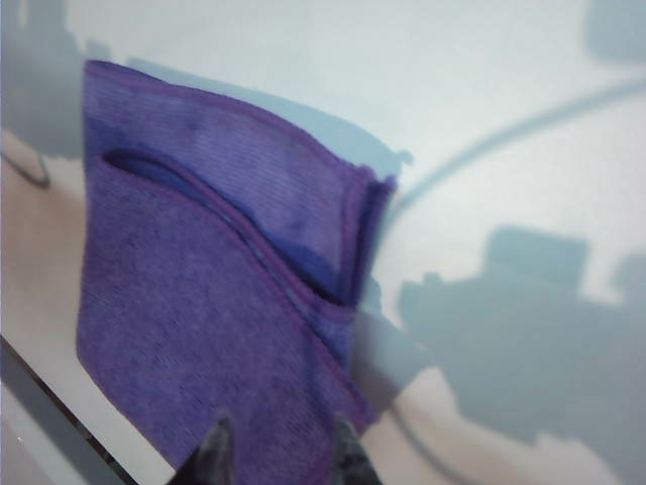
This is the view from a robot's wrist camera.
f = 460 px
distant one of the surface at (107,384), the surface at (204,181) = The surface at (107,384).
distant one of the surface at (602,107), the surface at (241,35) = The surface at (241,35).
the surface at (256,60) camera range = 17 cm.
